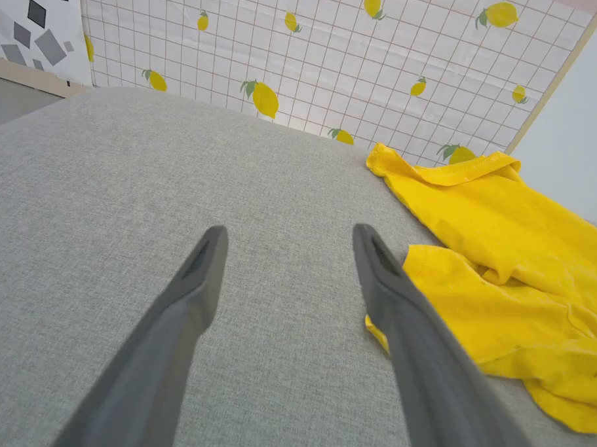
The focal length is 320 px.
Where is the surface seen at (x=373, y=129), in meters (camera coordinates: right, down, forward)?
(0.209, -0.265, 0.903)

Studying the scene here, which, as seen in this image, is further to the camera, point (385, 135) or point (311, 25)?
point (385, 135)

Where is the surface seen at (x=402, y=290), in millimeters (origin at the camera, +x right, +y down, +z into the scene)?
(25, 16, 80)

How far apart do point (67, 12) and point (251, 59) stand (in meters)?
0.558

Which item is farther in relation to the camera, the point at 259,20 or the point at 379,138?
the point at 379,138

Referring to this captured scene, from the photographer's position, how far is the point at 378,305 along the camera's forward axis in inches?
3.35

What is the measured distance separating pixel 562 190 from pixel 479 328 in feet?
3.858

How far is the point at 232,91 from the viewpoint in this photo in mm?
900

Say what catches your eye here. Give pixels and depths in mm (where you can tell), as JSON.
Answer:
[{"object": "garment", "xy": [515, 250]}, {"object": "lemon-print grid panel", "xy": [319, 54], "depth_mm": 806}]

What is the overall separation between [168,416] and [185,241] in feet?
0.561

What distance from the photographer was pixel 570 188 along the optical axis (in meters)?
1.089

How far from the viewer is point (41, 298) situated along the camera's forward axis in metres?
0.171

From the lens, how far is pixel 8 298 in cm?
16.7

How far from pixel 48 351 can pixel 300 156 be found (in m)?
0.279

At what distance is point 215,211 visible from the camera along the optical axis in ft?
0.826

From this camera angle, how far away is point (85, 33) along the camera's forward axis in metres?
0.859

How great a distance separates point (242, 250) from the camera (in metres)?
0.228

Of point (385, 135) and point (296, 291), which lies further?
point (385, 135)
